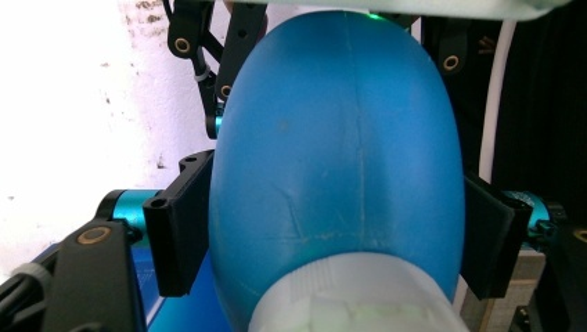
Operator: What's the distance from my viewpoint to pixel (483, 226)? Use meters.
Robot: Pixel (483, 226) sits about 0.082 m away.
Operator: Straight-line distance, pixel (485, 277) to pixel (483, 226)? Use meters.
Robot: roughly 0.014 m
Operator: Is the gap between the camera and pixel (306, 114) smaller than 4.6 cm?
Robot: no
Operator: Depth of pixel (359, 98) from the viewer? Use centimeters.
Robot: Around 6.4 cm.
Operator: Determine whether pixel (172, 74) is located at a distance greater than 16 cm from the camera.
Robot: yes
